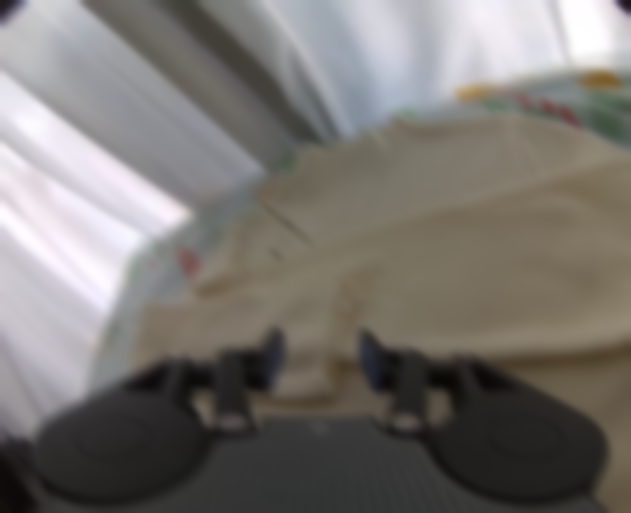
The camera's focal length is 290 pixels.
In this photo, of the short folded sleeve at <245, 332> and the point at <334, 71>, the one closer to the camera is the short folded sleeve at <245, 332>.
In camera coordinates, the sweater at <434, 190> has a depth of 20.9 cm.
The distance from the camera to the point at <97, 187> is 46.5 cm.
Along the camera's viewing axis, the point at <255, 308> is 22.7 cm out.
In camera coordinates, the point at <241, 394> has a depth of 6.7 cm.
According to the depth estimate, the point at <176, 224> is 53.2 cm from the camera.
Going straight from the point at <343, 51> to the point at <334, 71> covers 3.0 cm.
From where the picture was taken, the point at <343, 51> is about 27.0 cm away.
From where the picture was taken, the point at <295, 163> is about 31.7 cm away.
